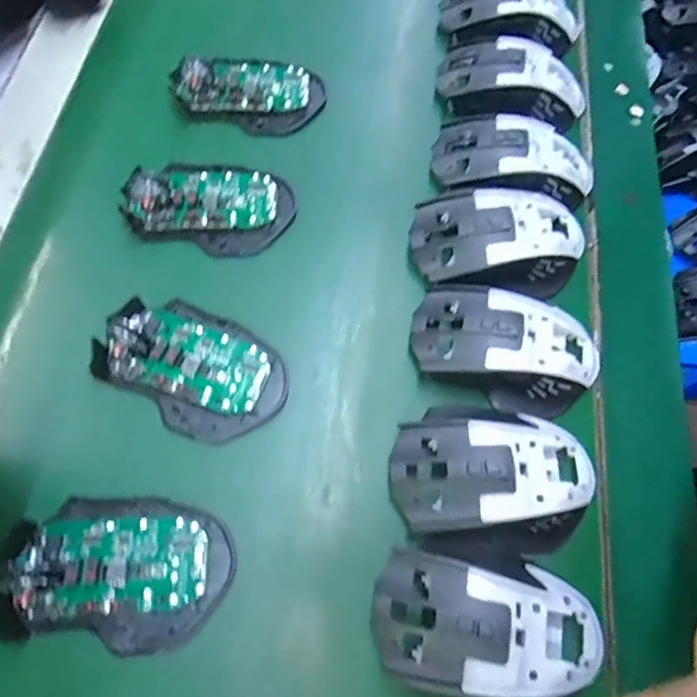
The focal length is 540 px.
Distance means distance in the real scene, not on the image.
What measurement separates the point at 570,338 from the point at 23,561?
326 millimetres

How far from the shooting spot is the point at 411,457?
11.66 inches

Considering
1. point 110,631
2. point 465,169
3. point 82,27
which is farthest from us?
point 82,27

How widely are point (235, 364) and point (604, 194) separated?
0.966 ft

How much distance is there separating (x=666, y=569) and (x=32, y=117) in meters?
0.514

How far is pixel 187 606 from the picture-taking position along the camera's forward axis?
273mm

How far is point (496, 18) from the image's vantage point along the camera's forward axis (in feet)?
1.385

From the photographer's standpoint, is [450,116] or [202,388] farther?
[450,116]

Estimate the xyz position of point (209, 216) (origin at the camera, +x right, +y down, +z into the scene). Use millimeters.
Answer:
(-94, -89, 364)

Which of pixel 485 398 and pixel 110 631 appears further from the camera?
pixel 485 398

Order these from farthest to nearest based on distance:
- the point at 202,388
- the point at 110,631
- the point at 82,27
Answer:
the point at 82,27, the point at 202,388, the point at 110,631

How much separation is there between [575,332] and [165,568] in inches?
10.79

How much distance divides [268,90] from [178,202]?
122 millimetres

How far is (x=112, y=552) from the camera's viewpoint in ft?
0.921

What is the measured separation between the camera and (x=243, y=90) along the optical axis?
41.0 cm

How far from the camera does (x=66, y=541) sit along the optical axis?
0.280 m

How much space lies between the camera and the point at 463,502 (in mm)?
279

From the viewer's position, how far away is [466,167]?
0.377 meters

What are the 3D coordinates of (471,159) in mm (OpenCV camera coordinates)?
(85, -131, 373)

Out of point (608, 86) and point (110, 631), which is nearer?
point (110, 631)

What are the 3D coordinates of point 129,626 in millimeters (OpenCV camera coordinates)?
(-109, 139, 269)

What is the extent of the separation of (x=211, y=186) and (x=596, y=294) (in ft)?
0.904

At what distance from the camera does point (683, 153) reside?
650 millimetres
